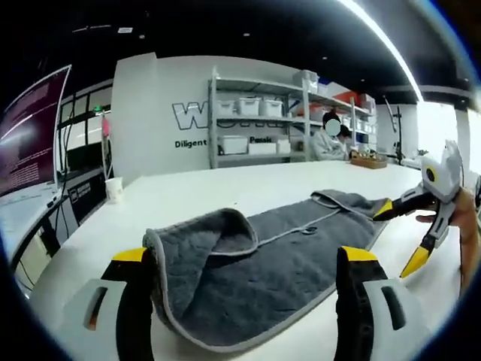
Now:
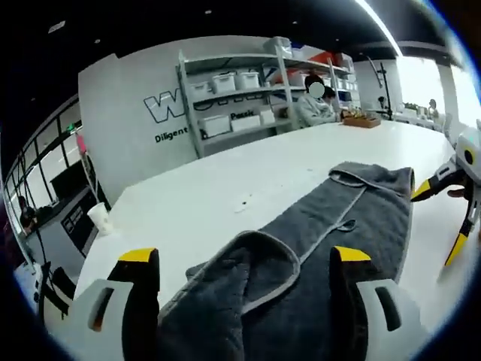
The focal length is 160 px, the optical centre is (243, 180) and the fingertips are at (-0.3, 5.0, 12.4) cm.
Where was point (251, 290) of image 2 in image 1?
[216, 249]
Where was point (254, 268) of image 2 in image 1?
[223, 236]
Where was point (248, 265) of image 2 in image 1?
[220, 232]
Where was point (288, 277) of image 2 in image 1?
[246, 248]
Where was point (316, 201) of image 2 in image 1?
[291, 211]
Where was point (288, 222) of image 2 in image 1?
[262, 219]
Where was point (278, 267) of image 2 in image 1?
[240, 240]
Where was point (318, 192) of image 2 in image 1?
[296, 205]
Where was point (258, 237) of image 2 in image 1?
[233, 214]
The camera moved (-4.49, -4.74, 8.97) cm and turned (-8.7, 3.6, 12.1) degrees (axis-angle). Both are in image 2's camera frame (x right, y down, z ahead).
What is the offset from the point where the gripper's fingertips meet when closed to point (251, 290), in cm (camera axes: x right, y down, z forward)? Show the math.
Same point in image 1: (216, 249)
Lens distortion: too large to triangulate
Depth by eye ≈ 15.3 cm
Right of the camera ≈ 0.9 cm
Down from the camera ≈ 12.8 cm
Offset = (right, down, depth) − fingertips = (0.9, 12.8, 15.3) − (-0.3, 5.0, 12.4) = (1.2, 7.8, 2.9) cm
If I closed now, would that point be between the fingertips? no
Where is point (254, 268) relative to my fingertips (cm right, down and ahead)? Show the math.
Same point in image 1: (223, 236)
Lens distortion: too large to triangulate
Depth by eye ≈ 17.8 cm
Right of the camera ≈ 1.3 cm
Down from the camera ≈ 11.1 cm
Offset = (right, down, depth) − fingertips = (1.3, 11.1, 17.8) − (-0.3, 5.0, 12.4) = (1.6, 6.1, 5.4) cm
If I closed now, would that point be between the fingertips? no
